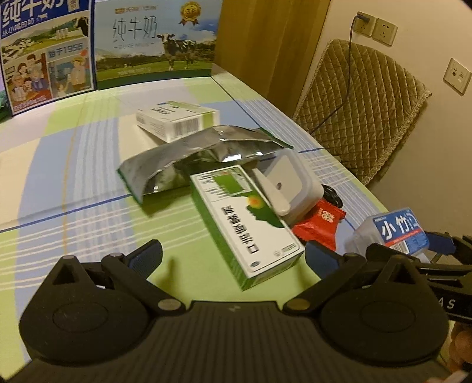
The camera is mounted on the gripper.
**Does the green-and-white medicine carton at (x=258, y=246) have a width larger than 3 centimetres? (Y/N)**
Y

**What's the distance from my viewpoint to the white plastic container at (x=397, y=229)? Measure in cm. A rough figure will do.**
Approximately 16 centimetres.

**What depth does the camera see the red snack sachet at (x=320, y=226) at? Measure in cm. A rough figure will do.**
20 centimetres or so.

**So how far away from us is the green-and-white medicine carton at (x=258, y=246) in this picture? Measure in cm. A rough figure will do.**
The green-and-white medicine carton at (x=258, y=246) sits about 17 centimetres away.

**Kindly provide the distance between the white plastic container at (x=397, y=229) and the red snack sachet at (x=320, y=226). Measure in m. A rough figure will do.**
Estimated: 0.08 metres.

